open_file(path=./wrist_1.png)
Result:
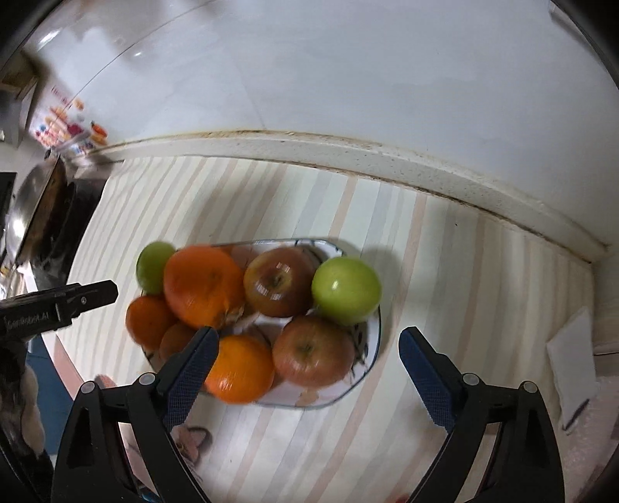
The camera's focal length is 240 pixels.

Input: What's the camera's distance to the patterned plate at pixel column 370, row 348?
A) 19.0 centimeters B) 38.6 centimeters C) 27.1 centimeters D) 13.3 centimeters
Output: A
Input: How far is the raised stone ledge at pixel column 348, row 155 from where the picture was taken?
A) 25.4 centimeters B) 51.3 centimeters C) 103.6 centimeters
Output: A
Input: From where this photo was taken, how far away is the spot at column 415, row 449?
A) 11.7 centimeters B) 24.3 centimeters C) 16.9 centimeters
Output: C
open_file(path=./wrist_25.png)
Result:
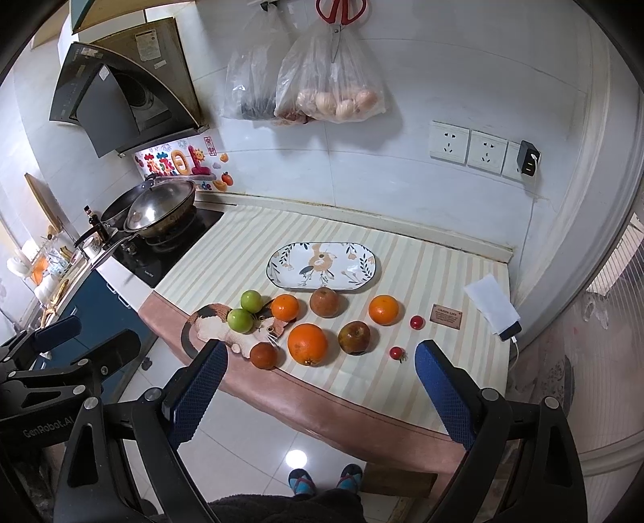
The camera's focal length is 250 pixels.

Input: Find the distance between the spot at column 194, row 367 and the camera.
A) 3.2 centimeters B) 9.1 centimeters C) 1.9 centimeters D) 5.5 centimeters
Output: B
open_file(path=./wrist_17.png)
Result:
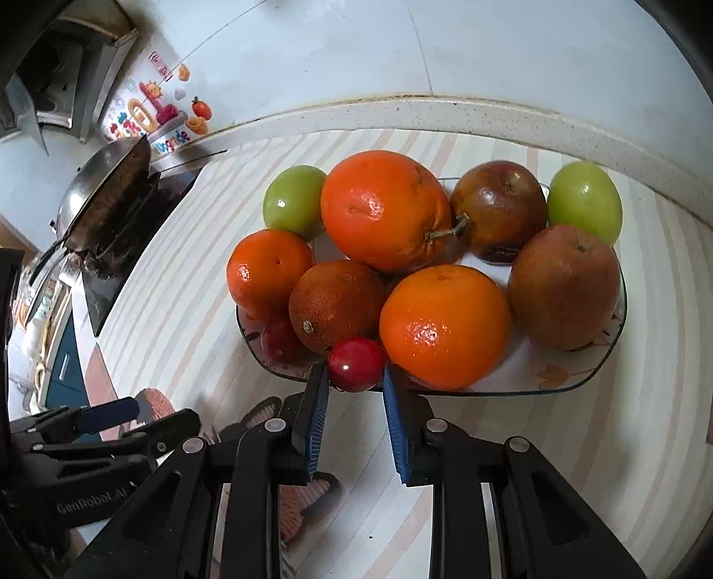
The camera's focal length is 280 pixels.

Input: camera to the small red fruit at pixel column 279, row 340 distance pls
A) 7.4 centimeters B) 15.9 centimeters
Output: B
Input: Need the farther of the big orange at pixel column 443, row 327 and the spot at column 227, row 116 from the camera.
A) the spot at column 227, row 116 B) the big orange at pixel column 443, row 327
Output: A
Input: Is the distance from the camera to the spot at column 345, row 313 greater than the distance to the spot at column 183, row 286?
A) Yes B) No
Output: B
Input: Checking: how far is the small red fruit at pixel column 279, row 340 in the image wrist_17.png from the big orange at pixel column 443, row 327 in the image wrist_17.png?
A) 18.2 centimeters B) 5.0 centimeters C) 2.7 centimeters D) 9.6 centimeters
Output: D
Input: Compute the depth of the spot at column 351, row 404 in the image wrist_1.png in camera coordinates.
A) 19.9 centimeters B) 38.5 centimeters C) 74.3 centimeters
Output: A
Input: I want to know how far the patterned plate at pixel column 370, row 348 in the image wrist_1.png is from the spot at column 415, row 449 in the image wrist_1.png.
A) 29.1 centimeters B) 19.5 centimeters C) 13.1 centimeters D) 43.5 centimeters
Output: C
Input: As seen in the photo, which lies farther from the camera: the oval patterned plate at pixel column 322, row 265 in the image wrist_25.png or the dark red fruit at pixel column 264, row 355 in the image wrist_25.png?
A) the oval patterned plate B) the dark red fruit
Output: A
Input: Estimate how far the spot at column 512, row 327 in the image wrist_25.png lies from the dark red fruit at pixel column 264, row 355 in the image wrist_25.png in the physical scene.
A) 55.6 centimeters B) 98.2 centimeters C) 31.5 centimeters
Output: A
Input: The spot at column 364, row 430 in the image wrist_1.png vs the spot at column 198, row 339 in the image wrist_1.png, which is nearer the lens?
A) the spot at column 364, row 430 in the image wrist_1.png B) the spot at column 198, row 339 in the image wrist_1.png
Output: B
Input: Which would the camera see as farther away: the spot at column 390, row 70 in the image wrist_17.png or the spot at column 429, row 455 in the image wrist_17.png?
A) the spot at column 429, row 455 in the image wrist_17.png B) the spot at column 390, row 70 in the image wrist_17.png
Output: B
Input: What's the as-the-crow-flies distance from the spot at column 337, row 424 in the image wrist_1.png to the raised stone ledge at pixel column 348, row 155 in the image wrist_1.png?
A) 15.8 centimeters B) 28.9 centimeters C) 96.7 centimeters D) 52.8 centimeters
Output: B
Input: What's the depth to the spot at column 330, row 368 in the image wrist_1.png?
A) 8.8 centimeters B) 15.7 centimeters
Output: B
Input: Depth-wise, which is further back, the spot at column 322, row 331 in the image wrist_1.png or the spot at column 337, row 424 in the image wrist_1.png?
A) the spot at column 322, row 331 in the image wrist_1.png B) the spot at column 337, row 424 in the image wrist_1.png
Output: B
